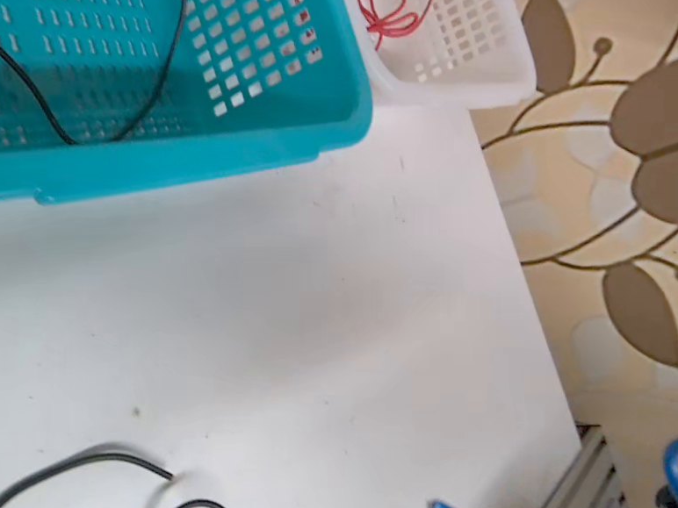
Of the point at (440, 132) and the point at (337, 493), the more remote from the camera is the point at (440, 132).
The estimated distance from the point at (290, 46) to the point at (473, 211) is 337 mm.
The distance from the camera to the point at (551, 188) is 709 mm.
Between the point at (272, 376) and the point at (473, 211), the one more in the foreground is the point at (272, 376).
